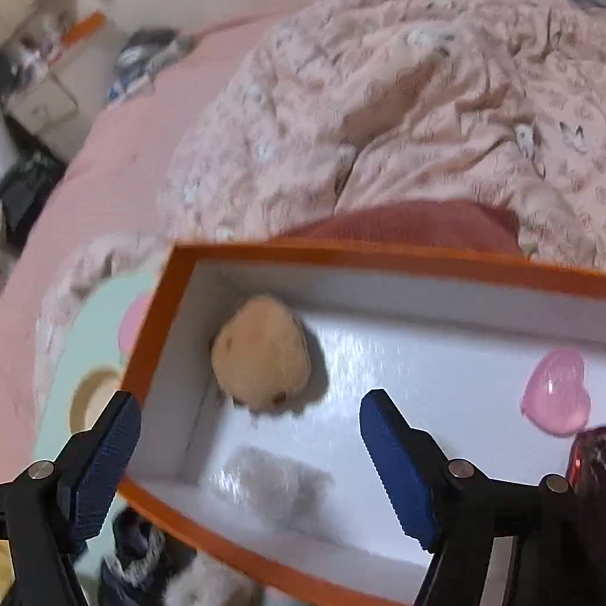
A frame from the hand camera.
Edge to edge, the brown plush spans 5.2 cm.
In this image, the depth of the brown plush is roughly 17.7 cm.
